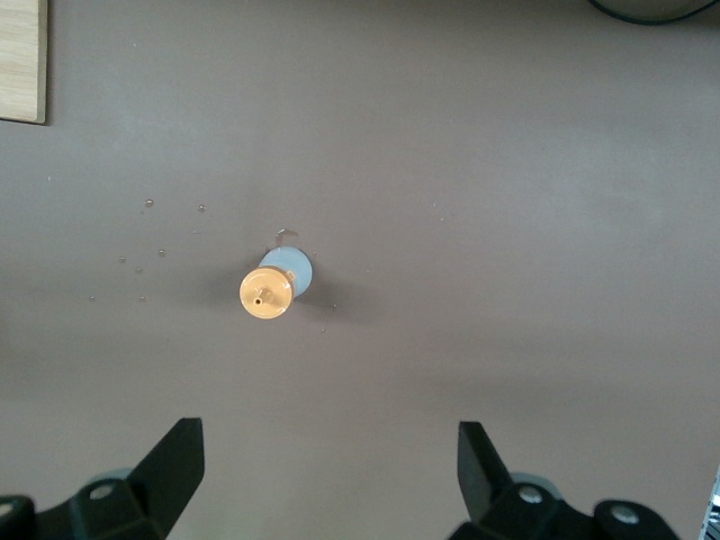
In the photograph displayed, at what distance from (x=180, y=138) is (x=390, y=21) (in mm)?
314

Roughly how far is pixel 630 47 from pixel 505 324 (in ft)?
1.345

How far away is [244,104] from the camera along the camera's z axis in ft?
1.862

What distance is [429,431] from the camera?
645mm

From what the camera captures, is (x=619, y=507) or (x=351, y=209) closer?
(x=619, y=507)

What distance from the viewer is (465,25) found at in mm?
566

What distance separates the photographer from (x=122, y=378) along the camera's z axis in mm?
612

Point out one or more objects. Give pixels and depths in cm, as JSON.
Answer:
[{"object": "sauce bottle", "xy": [273, 287], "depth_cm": 44.4}]

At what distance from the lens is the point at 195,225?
0.587 m

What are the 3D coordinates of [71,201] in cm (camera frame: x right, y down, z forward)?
(-38.9, -9.3, 57.5)

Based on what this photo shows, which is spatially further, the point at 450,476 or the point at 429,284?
the point at 450,476

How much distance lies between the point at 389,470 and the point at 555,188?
0.475 metres

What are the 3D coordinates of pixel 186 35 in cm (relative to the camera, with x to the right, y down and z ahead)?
(-22.7, -30.3, 55.3)

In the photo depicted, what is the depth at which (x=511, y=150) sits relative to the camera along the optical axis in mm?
592

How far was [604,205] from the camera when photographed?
0.608 meters

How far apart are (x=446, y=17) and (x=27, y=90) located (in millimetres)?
538

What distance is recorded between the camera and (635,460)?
0.667m
